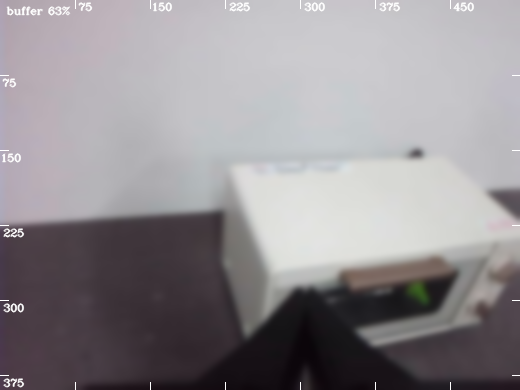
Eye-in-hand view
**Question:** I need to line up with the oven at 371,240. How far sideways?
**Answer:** My estimate is 7.6 cm right.

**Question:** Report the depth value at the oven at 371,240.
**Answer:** It's roughly 48.0 cm from the lens.

